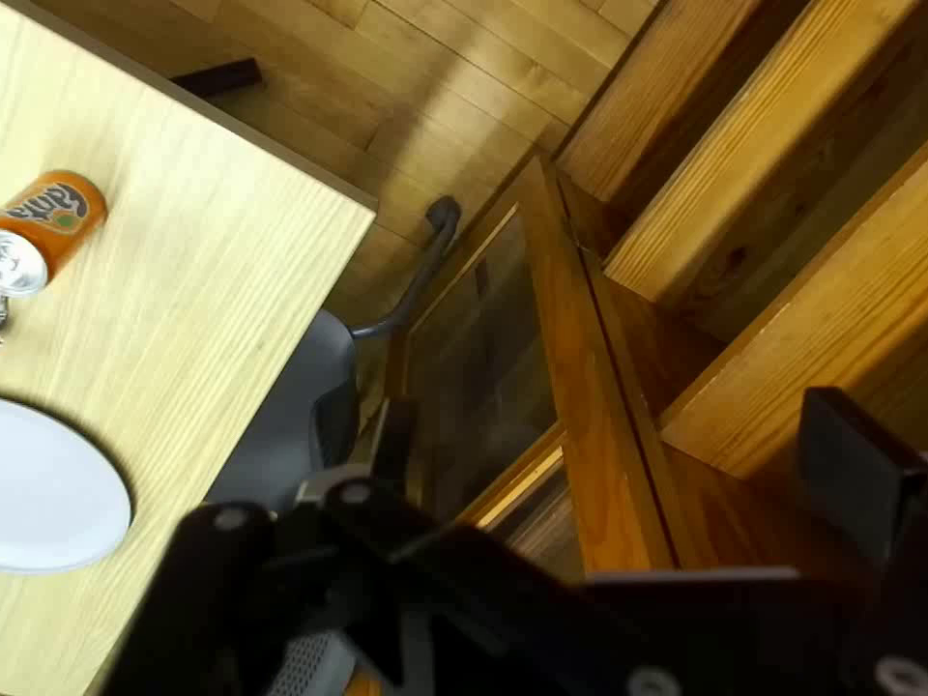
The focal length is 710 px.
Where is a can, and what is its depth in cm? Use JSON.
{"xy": [21, 245], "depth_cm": 49.4}
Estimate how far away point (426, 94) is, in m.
1.34
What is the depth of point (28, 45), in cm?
51.1
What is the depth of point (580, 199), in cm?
119.3
